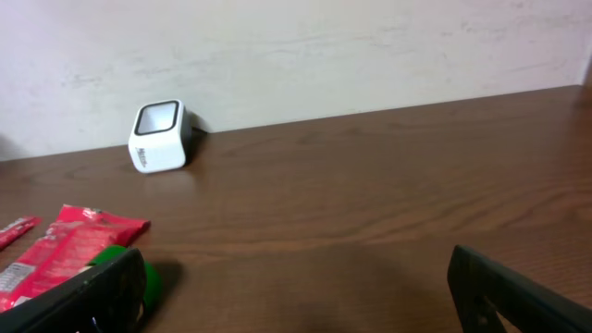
The vertical direction in the picture that takes the white cube scanner to the package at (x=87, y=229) is down.
In order to be centred horizontally, the white cube scanner would have to be shifted to the right.
In order to be centred horizontally, the package would have to be shifted to the right.
